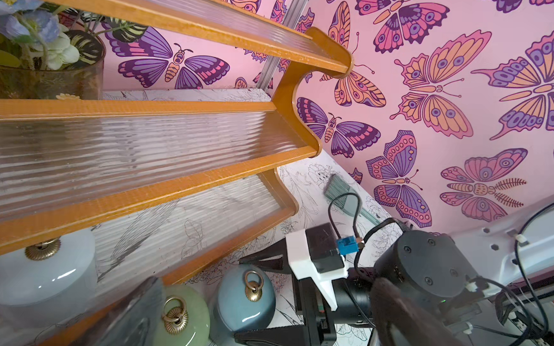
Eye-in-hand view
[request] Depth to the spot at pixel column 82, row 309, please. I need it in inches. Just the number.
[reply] 9.2
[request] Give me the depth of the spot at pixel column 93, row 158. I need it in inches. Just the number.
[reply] 7.7
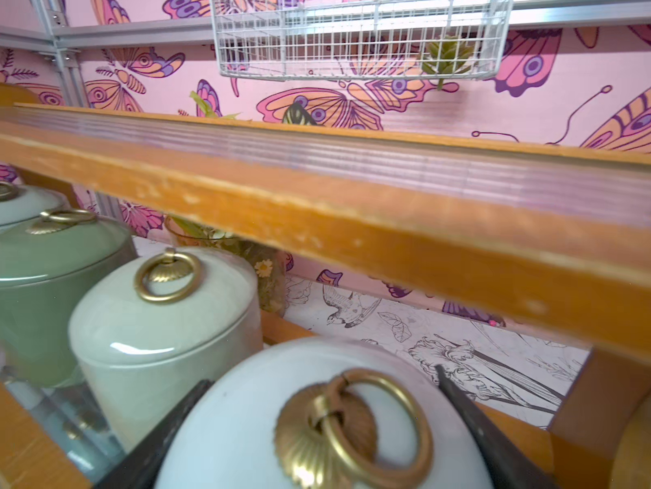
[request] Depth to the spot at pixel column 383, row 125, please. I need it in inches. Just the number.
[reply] 17.1
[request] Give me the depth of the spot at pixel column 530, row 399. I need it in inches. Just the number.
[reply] 13.4
